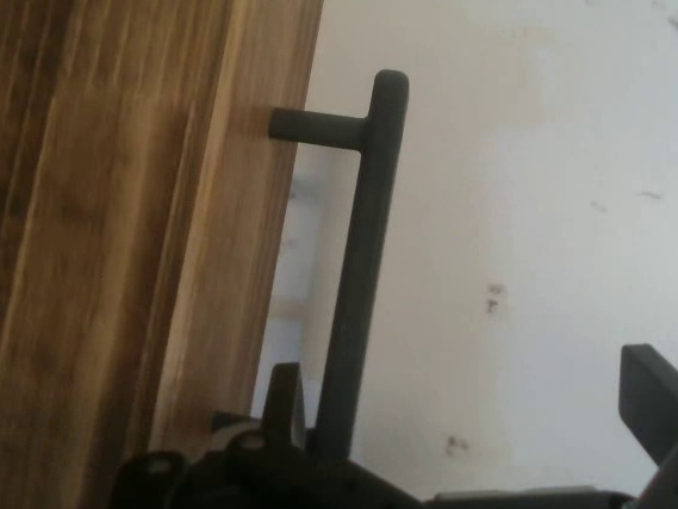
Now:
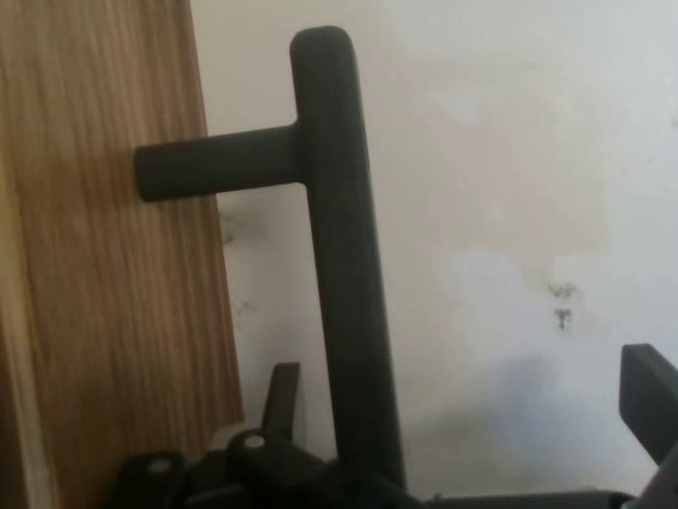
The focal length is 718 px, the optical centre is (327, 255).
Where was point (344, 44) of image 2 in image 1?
[404, 83]
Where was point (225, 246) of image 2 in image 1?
[289, 200]
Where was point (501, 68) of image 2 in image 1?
[494, 139]
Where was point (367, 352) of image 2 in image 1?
[369, 250]
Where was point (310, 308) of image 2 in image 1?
[331, 255]
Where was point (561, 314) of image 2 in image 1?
[491, 303]
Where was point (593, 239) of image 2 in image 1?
[524, 261]
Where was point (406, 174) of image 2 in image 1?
[418, 188]
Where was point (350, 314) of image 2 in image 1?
[366, 227]
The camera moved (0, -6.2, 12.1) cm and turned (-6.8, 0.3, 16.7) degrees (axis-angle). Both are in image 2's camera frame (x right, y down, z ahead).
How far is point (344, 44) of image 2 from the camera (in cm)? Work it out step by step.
In image 1: (404, 83)
Lens distortion: small
Without the rotation = (404, 83) rotated by (6.8, -0.3, -16.7) degrees = (336, -24)
Disparity in y = -24 − 44 = -68 px
Pixels from centre = -24 − 255 = -279 px
Depth = (focal length × move down − pixels from centre × move ahead) / disparity = (718 × (-6.2) − (-279) × 12.1) / (-68) = (-4451.6 − (-3375.9)) / (-68) = -1075.7 / (-68) = 15.8 cm
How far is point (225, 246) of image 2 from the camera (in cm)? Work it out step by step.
In image 1: (289, 200)
Lens distortion: small
Without the rotation = (289, 200) rotated by (6.8, -0.3, -16.7) degrees = (258, 128)
Disparity in y = 128 − 246 = -118 px
Pixels from centre = 128 − 255 = -127 px
Depth = (focal length × move down − pixels from centre × move ahead) / disparity = (718 × (-6.2) − (-127) × 12.1) / (-118) = (-4451.6 − (-1536.7)) / (-118) = -2914.9 / (-118) = 24.7 cm
